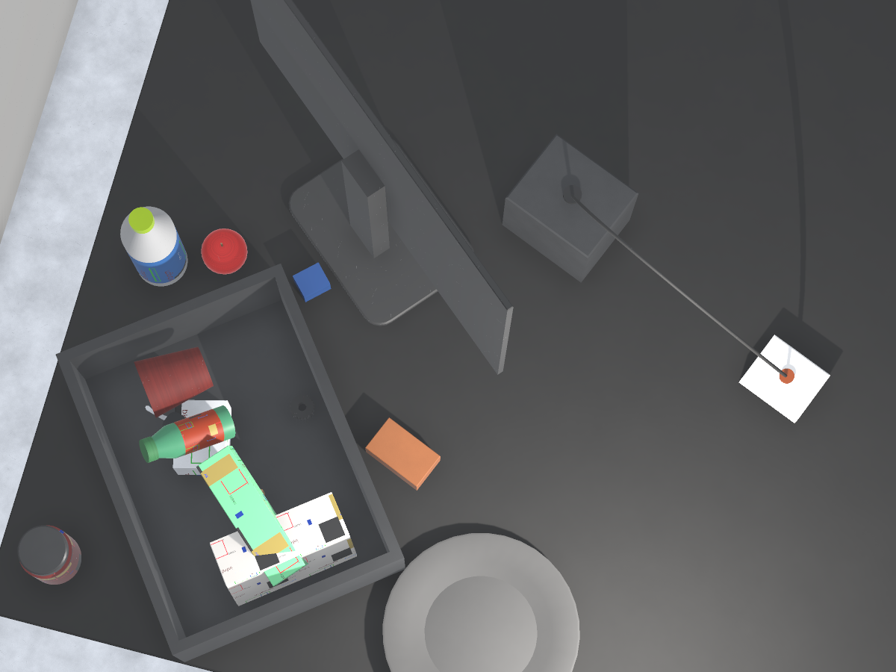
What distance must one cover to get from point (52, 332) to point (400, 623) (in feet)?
3.24

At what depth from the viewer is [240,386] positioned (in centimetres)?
258.4

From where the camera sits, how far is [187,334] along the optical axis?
2.58 metres

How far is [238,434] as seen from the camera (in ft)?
8.43

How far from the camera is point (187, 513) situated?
254.5 centimetres

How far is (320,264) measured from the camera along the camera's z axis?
2625 millimetres

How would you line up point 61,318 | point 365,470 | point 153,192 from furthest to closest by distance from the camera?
point 61,318
point 153,192
point 365,470

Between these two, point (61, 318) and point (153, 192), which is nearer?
point (153, 192)

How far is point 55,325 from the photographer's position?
322.1cm

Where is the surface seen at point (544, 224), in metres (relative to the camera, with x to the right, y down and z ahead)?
(0.121, -0.140, 2.511)

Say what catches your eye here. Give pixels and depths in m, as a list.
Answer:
- block (311, 282): 2.589 m
- bottle (154, 246): 2.471 m

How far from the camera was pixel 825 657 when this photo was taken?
8.244 feet

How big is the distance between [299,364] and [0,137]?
799mm

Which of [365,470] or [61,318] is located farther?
[61,318]

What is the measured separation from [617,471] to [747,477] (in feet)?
0.54

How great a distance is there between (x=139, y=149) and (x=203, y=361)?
0.35 m

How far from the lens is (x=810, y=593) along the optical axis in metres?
2.53

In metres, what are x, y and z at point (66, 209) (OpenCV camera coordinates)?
(-0.623, -0.207, 3.265)
